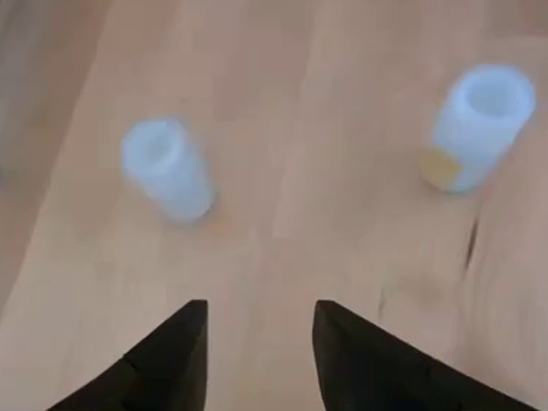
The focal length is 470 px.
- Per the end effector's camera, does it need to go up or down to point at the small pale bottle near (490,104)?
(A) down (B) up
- (B) up
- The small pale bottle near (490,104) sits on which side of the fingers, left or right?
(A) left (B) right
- (B) right
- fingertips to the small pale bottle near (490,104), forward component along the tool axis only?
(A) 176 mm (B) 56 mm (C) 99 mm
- (C) 99 mm
